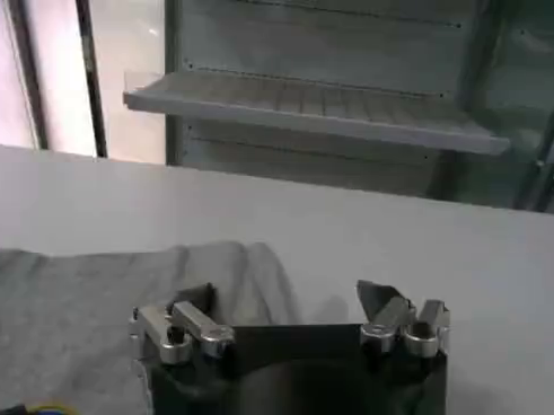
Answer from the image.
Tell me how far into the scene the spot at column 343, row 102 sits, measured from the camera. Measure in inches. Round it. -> 39 inches
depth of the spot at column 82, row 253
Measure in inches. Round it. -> 10 inches
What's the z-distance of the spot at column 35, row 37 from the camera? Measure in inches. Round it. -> 58 inches
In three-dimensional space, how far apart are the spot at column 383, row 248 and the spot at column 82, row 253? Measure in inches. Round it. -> 8 inches
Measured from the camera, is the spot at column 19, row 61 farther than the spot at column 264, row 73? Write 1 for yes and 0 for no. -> 1
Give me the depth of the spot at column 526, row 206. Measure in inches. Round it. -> 32 inches
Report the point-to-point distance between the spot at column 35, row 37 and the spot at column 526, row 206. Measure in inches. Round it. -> 70 inches
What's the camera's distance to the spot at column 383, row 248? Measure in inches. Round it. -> 11 inches
